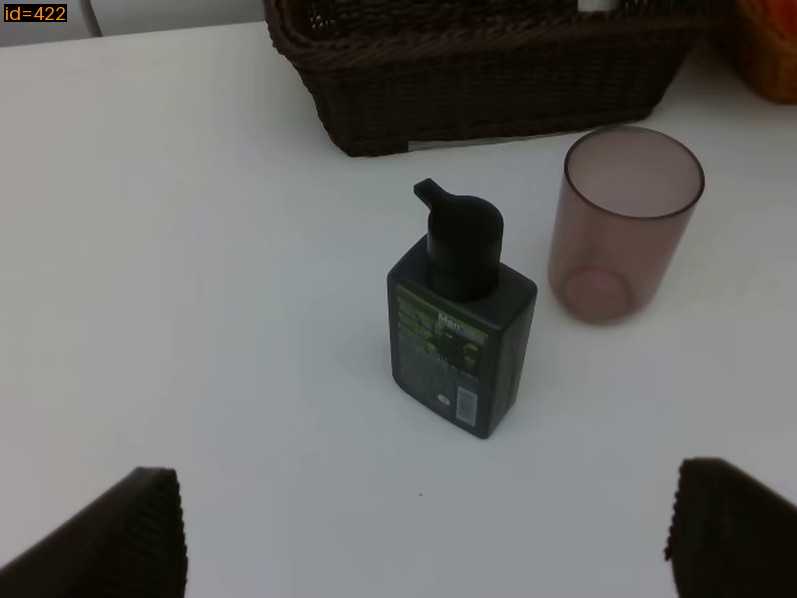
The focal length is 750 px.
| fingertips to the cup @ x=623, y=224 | 26.8 cm |
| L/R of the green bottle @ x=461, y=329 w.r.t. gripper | right |
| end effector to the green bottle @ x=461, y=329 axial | 19.6 cm |
